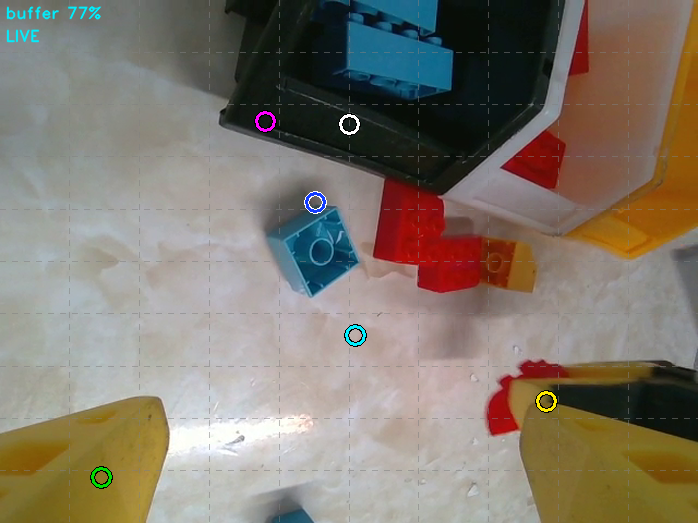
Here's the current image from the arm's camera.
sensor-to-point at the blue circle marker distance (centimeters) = 21.9
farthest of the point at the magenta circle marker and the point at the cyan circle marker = point at the cyan circle marker
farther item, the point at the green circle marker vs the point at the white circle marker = point at the white circle marker
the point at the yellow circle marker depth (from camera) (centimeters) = 20.2
